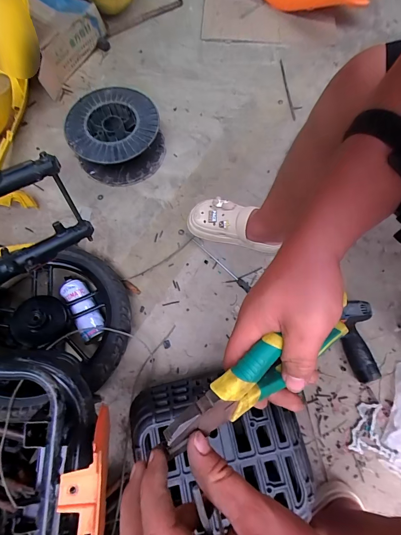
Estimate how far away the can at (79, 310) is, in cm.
73.0
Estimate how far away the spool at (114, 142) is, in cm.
87.3
